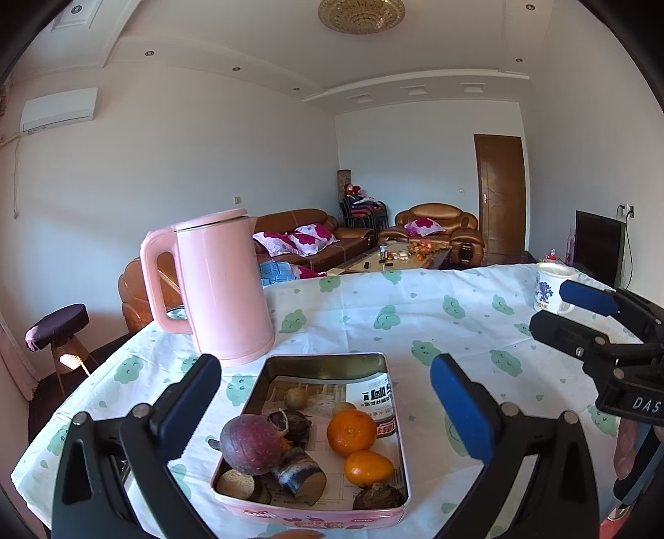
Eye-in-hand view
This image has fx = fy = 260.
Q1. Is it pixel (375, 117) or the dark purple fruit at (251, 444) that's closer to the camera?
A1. The dark purple fruit at (251, 444) sits closer.

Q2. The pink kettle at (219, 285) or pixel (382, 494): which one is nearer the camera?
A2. Pixel (382, 494) is closer.

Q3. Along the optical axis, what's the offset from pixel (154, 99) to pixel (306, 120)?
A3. It's 2.02 meters farther away.

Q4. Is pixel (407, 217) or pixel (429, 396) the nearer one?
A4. Pixel (429, 396) is in front.

